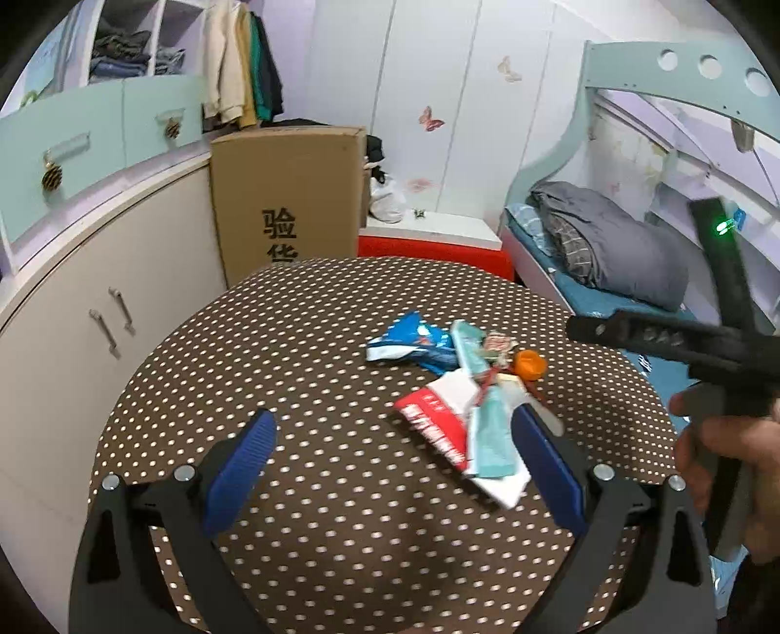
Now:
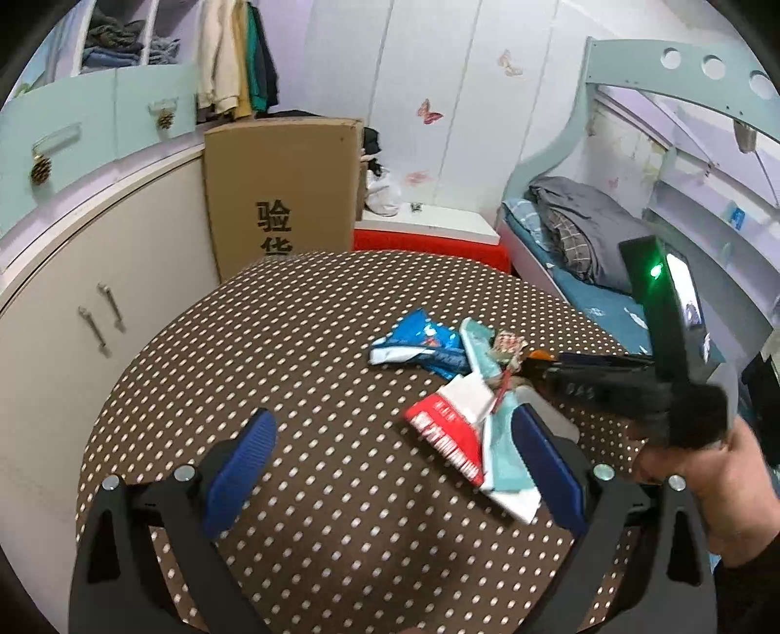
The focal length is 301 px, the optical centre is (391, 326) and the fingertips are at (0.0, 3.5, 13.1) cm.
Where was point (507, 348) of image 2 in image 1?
[495, 347]
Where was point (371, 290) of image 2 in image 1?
[370, 294]
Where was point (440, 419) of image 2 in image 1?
[430, 410]
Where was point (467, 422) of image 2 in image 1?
[454, 413]
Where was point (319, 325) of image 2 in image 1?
[321, 326]
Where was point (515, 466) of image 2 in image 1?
[500, 455]
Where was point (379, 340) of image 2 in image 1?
[375, 339]
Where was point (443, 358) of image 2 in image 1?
[434, 356]
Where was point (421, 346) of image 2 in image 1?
[414, 345]
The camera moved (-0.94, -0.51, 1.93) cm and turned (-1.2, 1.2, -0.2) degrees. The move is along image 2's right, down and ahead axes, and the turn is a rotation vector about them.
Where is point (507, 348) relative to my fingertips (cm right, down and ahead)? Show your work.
Match in image 1: (495, 347)
Lens distortion: too large to triangulate
Depth by eye ≈ 23.7 cm
Right of the camera ≈ 9.6 cm
Down from the camera ≈ 1.9 cm
From the fingertips = (right, down, depth) - fingertips = (9.6, 1.9, 23.7) - (0.0, 3.5, 13.1) = (9.6, -1.6, 10.6) cm
Is that point where the fingertips would close? no
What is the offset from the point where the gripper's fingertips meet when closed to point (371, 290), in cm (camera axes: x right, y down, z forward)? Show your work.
Match in image 1: (370, 294)
Lens distortion: small
Corrected for the turn = (370, 294) rotated by (1.2, -1.2, 0.2) degrees = (364, 287)
Shift in x = 364 - 371 = -7 px, too small to triangulate
Depth by eye ≈ 31.1 cm
Right of the camera = (x - centre x) * depth / focal length = (371 - 391) * 31.1 / 301 = -2.1 cm
Down from the camera = (y - centre y) * depth / focal length = (290 - 326) * 31.1 / 301 = -3.7 cm
From the fingertips = (right, down, depth) - fingertips = (-2.1, -3.7, 31.1) - (0.0, 3.5, 13.1) = (-2.1, -7.2, 18.0) cm
Is that point where the fingertips would close? no
